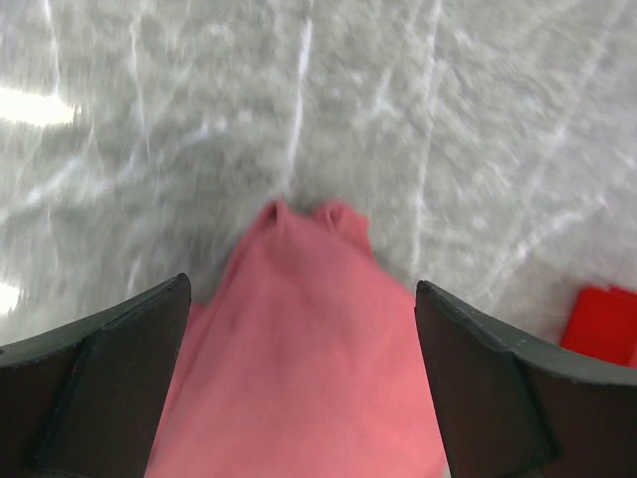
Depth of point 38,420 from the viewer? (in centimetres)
7 cm

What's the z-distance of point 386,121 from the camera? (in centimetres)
27 cm

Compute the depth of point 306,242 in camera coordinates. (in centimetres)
23 cm

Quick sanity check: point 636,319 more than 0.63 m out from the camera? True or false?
false

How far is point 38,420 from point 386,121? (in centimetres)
25 cm

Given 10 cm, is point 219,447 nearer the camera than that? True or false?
false

